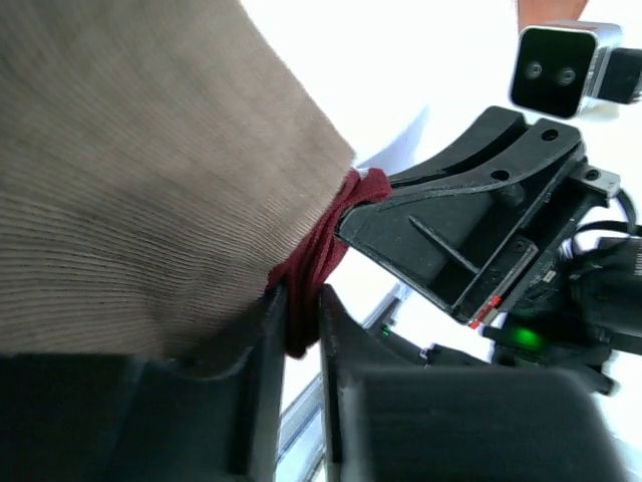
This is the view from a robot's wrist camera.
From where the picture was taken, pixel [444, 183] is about 165 mm away.
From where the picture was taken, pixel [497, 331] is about 286 mm away.
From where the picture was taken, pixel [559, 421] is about 31 mm away.
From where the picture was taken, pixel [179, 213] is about 87 mm away.
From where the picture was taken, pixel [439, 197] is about 165 mm away.
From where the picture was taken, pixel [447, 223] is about 174 mm away.
